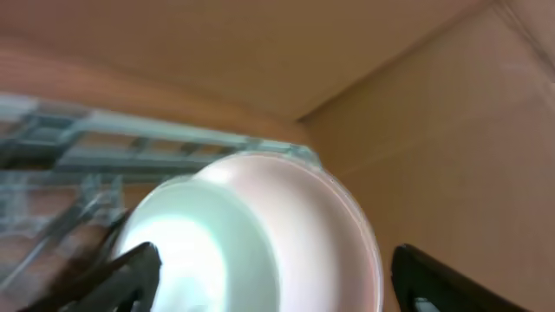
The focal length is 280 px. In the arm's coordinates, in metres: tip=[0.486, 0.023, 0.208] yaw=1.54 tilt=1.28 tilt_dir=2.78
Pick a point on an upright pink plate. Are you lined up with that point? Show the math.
Upright pink plate: at (321, 225)
Where the gripper would land if it went straight down: below the picture
Error right in the picture ≈ 0.112 m
Error up in the picture ≈ 0.070 m
Picture right, in the arm's axes = (cos(yaw), sin(yaw)) = (cos(1.54), sin(1.54)) = (0.031, 1.000)
Picture up, in the arm's axes = (-sin(yaw), cos(yaw)) = (-1.000, 0.031)
Move = error right * picture right + error up * picture up = 0.112 * (0.031, 1.000) + 0.070 * (-1.000, 0.031) = (-0.067, 0.114) m
Goal = tip + move = (0.486, 0.023) + (-0.067, 0.114) = (0.419, 0.137) m
Distance to move = sqrt((-0.067)^2 + 0.114^2) = 0.132 m
Lined up (within 0.02 m)? 0.132 >= 0.02, so no
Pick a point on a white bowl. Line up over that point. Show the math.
White bowl: at (199, 243)
Where the gripper would land if it went straight down: below the picture
Error right in the picture ≈ 0.061 m
Error up in the picture ≈ 0.066 m
Picture right, in the arm's axes = (cos(yaw), sin(yaw)) = (cos(1.54), sin(1.54)) = (0.031, 1.000)
Picture up, in the arm's axes = (-sin(yaw), cos(yaw)) = (-1.000, 0.031)
Move = error right * picture right + error up * picture up = 0.061 * (0.031, 1.000) + 0.066 * (-1.000, 0.031) = (-0.064, 0.063) m
Goal = tip + move = (0.486, 0.023) + (-0.064, 0.063) = (0.422, 0.086) m
Distance to move = sqrt((-0.064)^2 + 0.063^2) = 0.090 m
Lined up before the move (within 0.02 m)? 0.090 >= 0.02, so no
